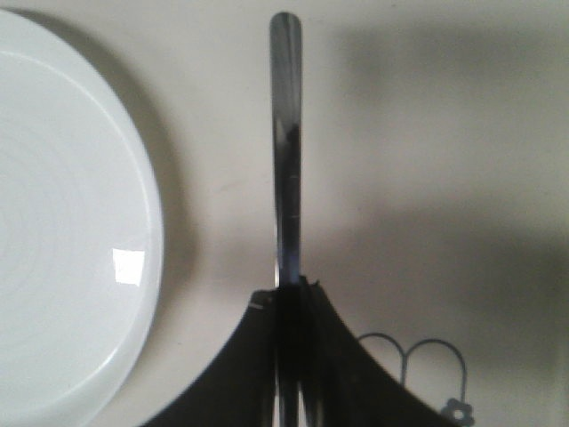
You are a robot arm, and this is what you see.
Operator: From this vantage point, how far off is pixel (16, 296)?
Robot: 7.4 in
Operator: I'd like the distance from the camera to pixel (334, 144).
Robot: 6.7 in
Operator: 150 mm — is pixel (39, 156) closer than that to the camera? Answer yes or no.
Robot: no
